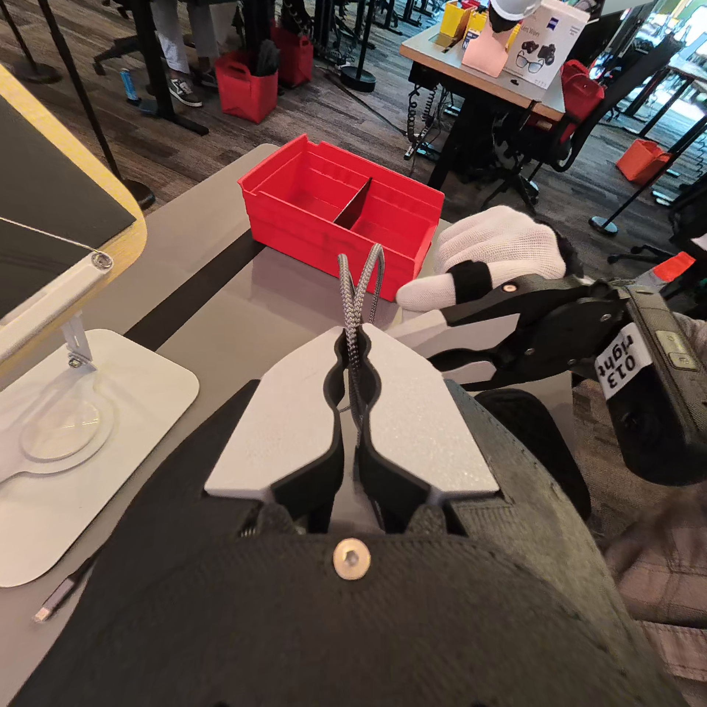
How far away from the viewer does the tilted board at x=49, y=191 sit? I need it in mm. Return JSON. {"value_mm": 212}
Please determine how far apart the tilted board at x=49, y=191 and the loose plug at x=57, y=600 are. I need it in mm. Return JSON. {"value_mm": 319}
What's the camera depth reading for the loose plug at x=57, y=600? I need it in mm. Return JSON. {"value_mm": 241}
